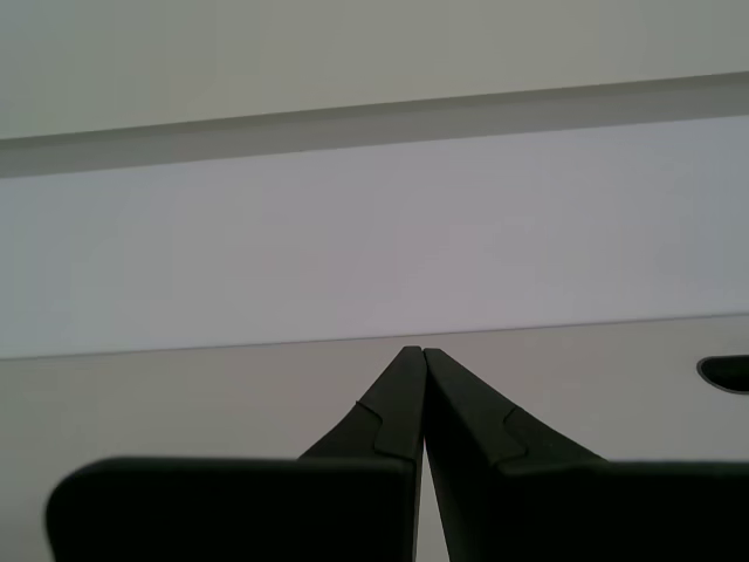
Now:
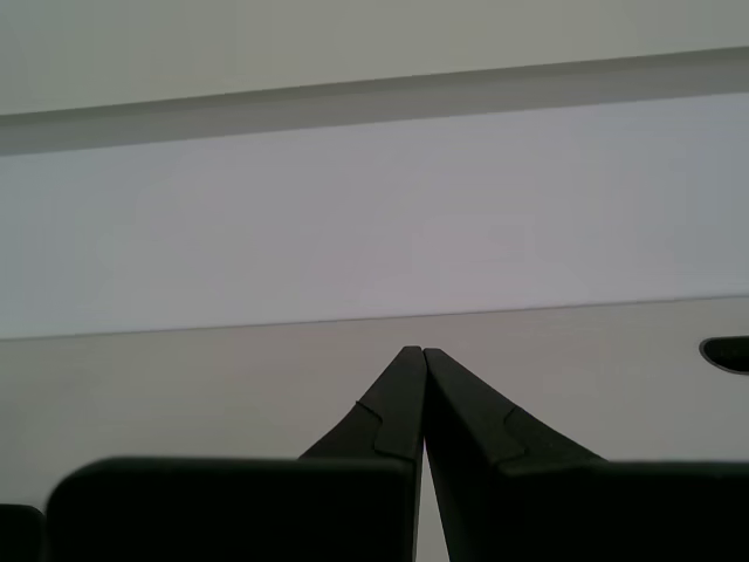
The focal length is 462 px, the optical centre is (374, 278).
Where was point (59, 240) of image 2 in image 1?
[52, 261]
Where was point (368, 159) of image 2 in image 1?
[363, 174]
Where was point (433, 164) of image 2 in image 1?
[429, 177]
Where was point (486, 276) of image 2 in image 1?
[484, 288]
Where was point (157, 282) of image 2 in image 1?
[153, 301]
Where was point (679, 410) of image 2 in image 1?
[683, 420]
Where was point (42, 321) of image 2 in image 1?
[37, 343]
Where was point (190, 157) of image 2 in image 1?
[184, 175]
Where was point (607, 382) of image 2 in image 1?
[610, 392]
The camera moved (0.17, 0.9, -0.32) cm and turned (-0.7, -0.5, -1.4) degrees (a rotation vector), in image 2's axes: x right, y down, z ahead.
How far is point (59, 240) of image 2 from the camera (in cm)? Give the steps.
Match in image 1: (52, 261)
Lens distortion: small
Corrected for the turn = (52, 261) rotated by (0.7, 0.5, 1.4) degrees = (58, 248)
Shift in y = 248 - 240 = 8 px, too small to triangulate
Depth by eye ≈ 51.1 cm
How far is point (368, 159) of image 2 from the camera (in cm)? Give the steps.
Match in image 1: (363, 174)
Lens distortion: small
Corrected for the turn = (363, 174) rotated by (0.7, 0.5, 1.4) degrees = (370, 168)
Shift in y = 168 - 159 = 9 px, too small to triangulate
Depth by eye ≈ 46.1 cm
